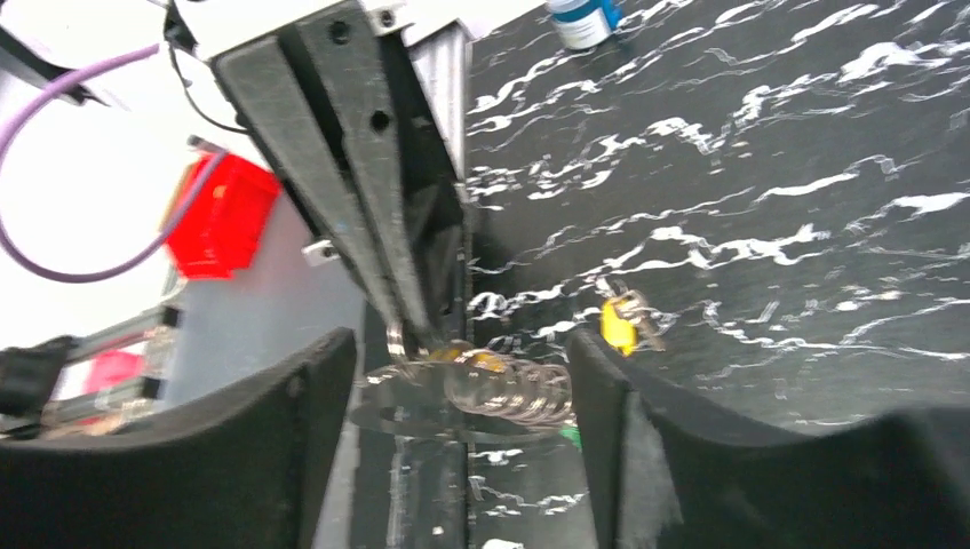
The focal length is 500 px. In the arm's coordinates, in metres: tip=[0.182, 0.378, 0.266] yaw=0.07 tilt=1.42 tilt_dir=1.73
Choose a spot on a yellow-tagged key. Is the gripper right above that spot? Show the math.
Yellow-tagged key: pixel (618, 331)
Going straight down, the gripper lands at: (467, 343)
Error right in the picture ≈ -0.006 m, ignoring height (the point only appears right of the landing spot because of the viewpoint)
Error up in the picture ≈ 0.096 m
Picture right, in the arm's axes = (cos(yaw), sin(yaw)) = (cos(0.07), sin(0.07)) = (0.998, 0.070)
Picture up, in the arm's axes = (-sin(yaw), cos(yaw)) = (-0.070, 0.998)
Move = error right × picture right + error up × picture up = -0.006 × (0.998, 0.070) + 0.096 × (-0.070, 0.998) = (-0.013, 0.095) m
Goal = tip + move = (0.182, 0.378) + (-0.013, 0.095) = (0.169, 0.473) m
Distance to move = √((-0.013)² + 0.095²) = 0.096 m
Lined up (within 0.02 m)? 0.096 ≥ 0.02, so no
